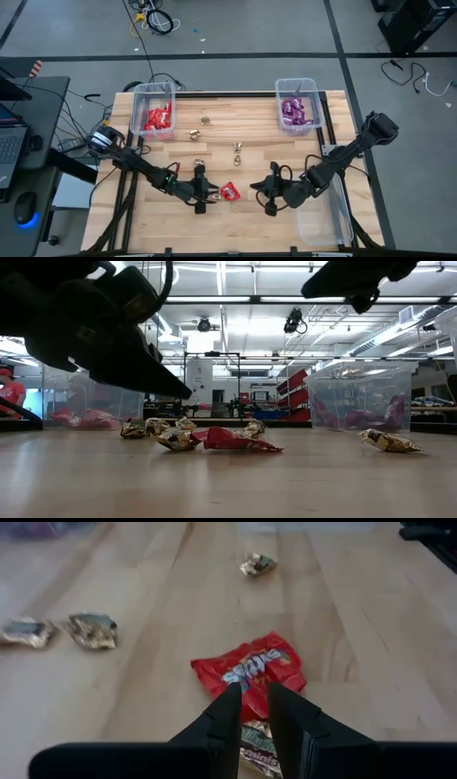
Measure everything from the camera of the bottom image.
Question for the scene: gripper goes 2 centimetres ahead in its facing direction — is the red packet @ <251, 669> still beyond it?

yes

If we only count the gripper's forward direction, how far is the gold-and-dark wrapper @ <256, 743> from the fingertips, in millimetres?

Estimated 11 millimetres.

